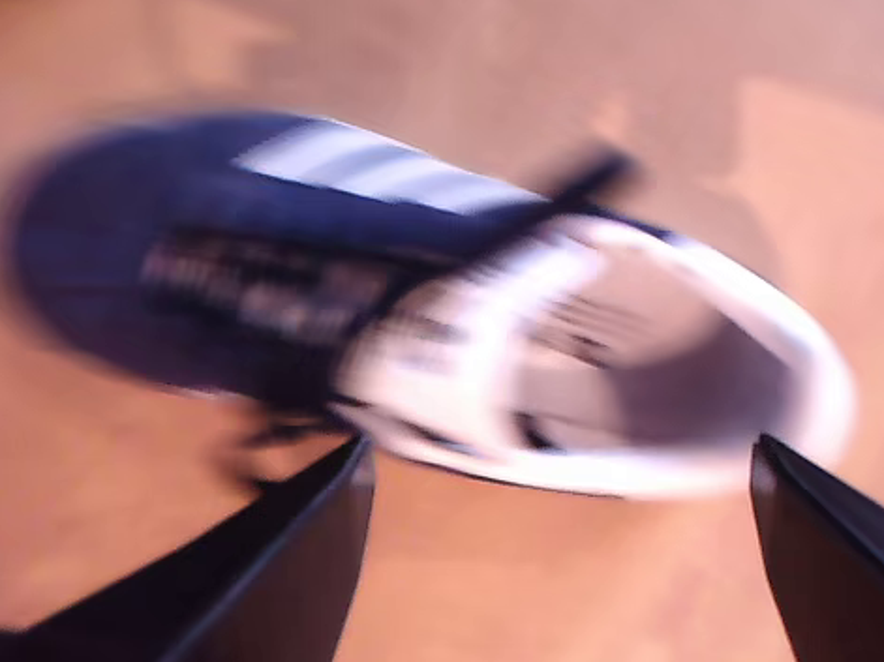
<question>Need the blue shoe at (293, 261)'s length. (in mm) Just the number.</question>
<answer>272</answer>
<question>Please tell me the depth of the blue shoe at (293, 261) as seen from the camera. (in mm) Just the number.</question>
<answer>238</answer>
